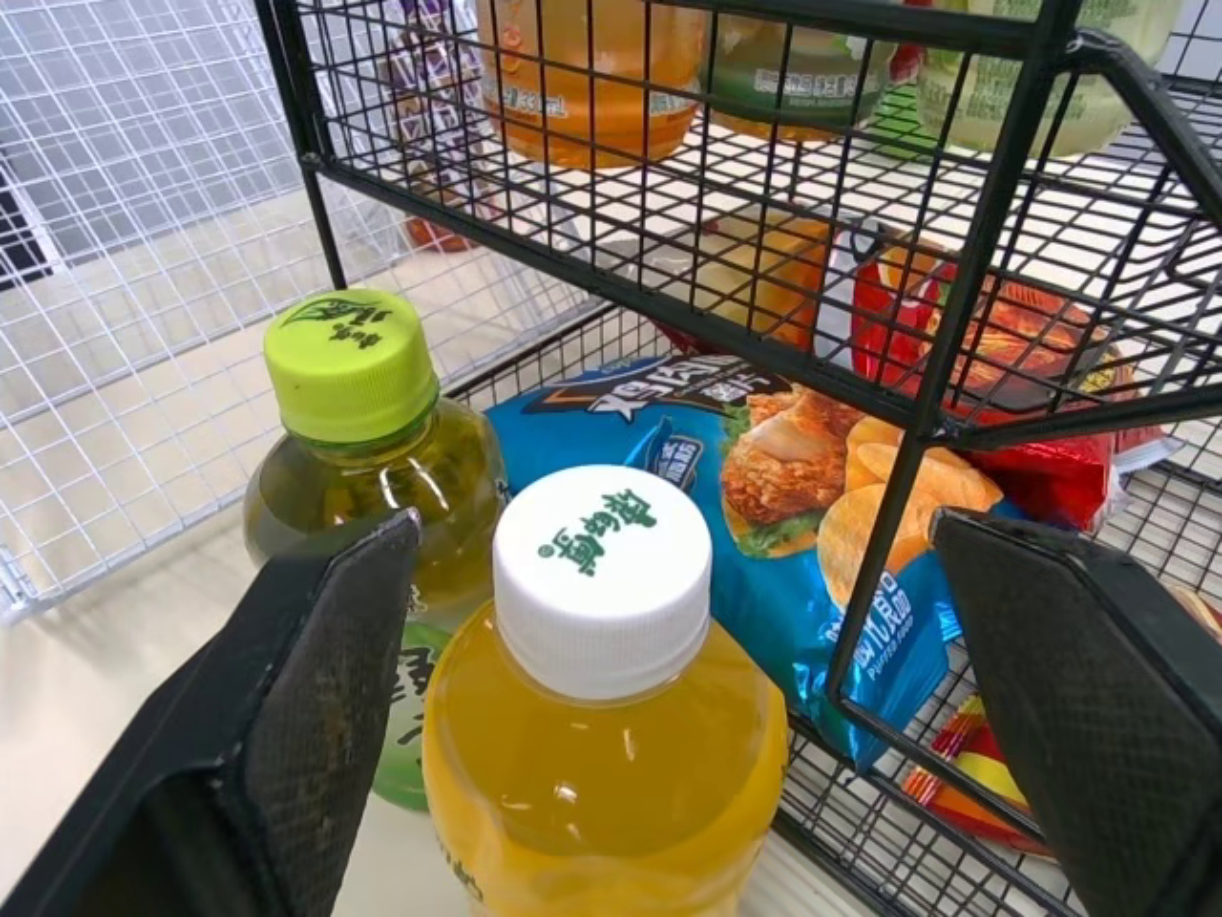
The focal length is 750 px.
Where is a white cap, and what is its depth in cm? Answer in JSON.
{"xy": [600, 549], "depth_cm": 10.0}
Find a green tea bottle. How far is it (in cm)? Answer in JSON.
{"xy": [375, 444], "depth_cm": 15.0}
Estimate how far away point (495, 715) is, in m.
0.112
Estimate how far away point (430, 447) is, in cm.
16.0
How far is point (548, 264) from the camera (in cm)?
18.0
